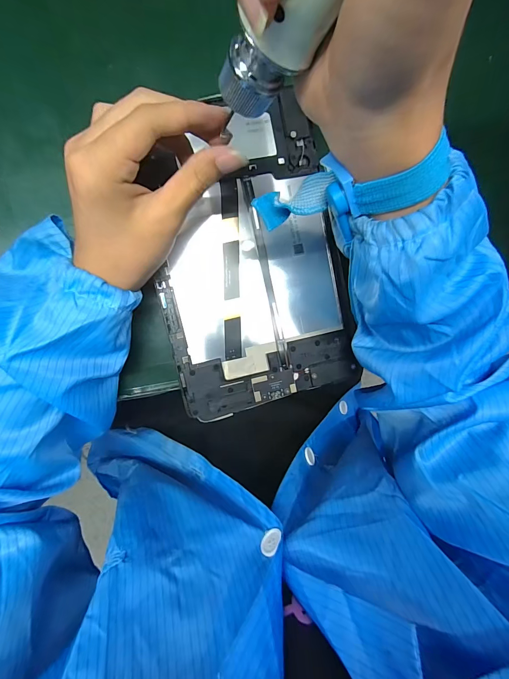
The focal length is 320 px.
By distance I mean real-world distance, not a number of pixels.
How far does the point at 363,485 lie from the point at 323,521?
0.157ft

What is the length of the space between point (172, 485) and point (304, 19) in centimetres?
34.0

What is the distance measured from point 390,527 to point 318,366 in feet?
0.413

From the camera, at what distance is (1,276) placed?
232mm

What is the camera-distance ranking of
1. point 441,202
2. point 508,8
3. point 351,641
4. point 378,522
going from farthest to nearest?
point 508,8, point 378,522, point 351,641, point 441,202

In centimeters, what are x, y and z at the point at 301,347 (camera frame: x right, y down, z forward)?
(4.0, 0.7, 27.1)

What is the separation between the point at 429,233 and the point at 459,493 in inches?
6.83

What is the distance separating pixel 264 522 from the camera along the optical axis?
26.4 centimetres

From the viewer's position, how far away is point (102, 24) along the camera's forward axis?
25.4cm

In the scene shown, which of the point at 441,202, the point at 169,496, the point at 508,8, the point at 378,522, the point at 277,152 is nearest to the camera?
the point at 441,202

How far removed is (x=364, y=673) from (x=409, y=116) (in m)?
0.253

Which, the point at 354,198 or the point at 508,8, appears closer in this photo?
the point at 354,198

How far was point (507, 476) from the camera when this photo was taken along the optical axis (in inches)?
7.92

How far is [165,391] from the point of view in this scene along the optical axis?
0.945ft

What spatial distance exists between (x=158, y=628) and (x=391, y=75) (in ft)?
0.974

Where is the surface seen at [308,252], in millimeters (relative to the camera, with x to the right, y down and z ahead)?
(45, -73, 267)

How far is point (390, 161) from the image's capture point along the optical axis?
136 mm

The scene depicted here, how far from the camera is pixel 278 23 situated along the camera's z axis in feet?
0.365

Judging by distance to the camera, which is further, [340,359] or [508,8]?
[508,8]

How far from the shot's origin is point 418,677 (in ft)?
0.473

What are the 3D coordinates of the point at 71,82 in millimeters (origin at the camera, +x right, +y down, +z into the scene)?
(-147, -207, 255)

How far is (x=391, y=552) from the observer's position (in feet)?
0.669

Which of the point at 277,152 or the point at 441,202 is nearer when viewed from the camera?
the point at 441,202
